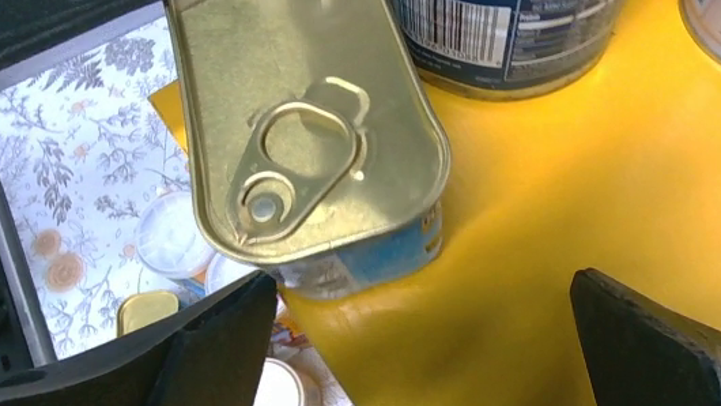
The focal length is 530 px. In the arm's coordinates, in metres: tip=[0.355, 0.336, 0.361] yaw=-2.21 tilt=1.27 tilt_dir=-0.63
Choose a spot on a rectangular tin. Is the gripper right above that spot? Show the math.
Rectangular tin: pixel (321, 151)
Spot straight below the gripper: (425, 279)
Offset right in the picture: about -0.020 m
Offset up in the picture: about 0.015 m
Picture right, in the arm's axes = (cos(yaw), sin(yaw)) = (cos(-2.21), sin(-2.21)) = (-0.597, -0.803)
Picture up, in the arm's axes = (-sin(yaw), cos(yaw)) = (0.803, -0.597)
Move = offset right * picture right + offset up * picture up = -0.020 * (-0.597, -0.803) + 0.015 * (0.803, -0.597) = (0.024, 0.007) m
New position = tip + move = (0.355, 0.336) + (0.024, 0.007) = (0.379, 0.343) m
Length of the move = sqrt(0.024^2 + 0.007^2) = 0.025 m
Lined up (within 0.02 m)? 0.025 >= 0.02, so no
